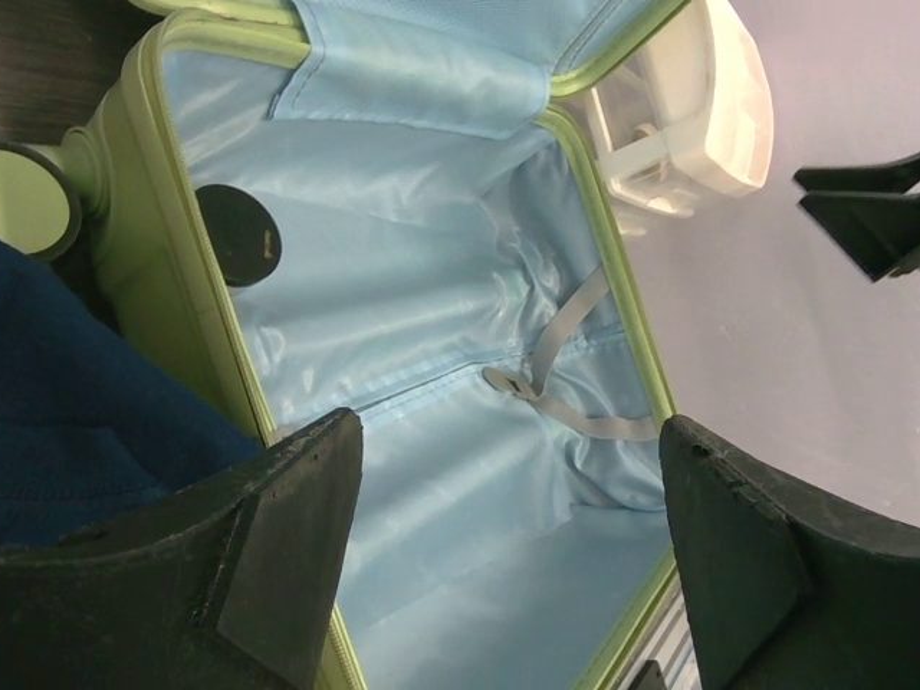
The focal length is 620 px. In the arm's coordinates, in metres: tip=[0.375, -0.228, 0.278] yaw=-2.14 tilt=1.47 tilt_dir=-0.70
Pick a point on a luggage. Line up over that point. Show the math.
Luggage: at (327, 164)
Spot straight below the gripper: (77, 560)
Gap right in the picture ≈ 0.058 m
Gap up in the picture ≈ 0.279 m
Picture right, in the arm's axes = (cos(yaw), sin(yaw)) = (cos(-2.14), sin(-2.14)) = (-0.539, -0.842)
Picture up, in the arm's axes = (-sin(yaw), cos(yaw)) = (0.842, -0.539)
Move = gap right × picture right + gap up × picture up = 0.058 × (-0.539, -0.842) + 0.279 × (0.842, -0.539) = (0.204, -0.199) m
Target = tip + move = (0.375, -0.228) + (0.204, -0.199) = (0.579, -0.427) m
Length of the move = √(0.204² + (-0.199)²) = 0.285 m
Lined up before moving (within 0.02 m)? 0.285 ≥ 0.02, so no
